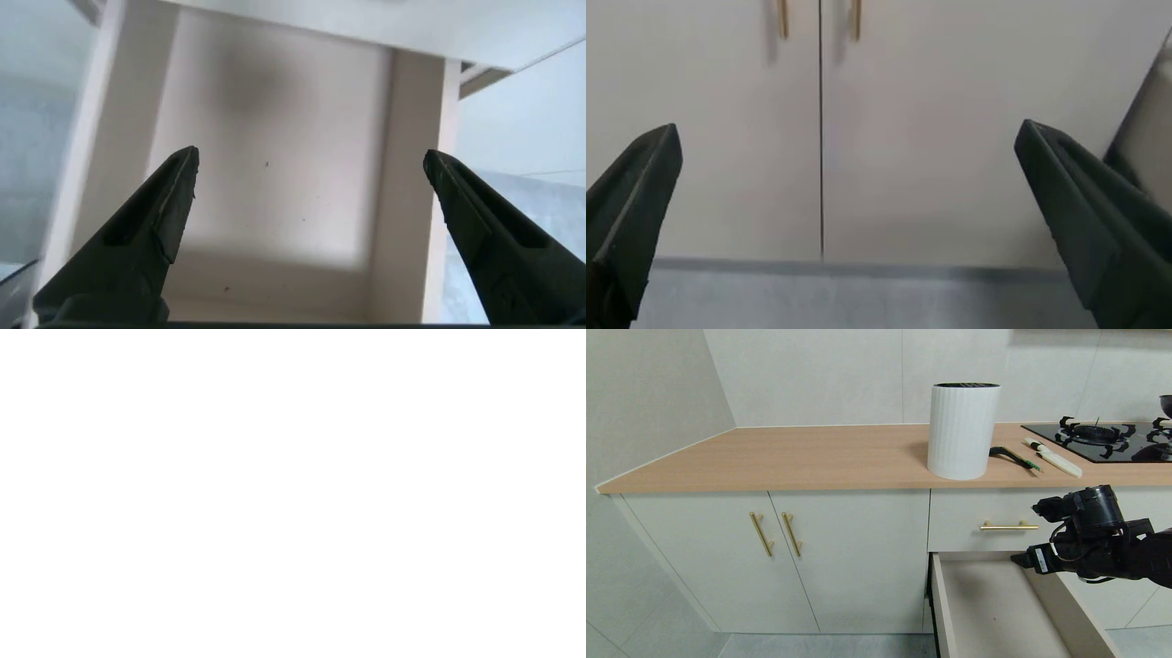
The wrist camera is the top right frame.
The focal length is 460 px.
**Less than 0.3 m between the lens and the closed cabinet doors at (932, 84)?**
No

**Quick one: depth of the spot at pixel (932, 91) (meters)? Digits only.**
0.601

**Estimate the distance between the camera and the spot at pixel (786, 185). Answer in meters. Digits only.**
0.690

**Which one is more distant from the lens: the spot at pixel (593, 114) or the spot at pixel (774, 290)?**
spot at pixel (774, 290)

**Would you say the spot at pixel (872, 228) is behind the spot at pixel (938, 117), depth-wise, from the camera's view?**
Yes

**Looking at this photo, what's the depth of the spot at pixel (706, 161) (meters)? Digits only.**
0.644

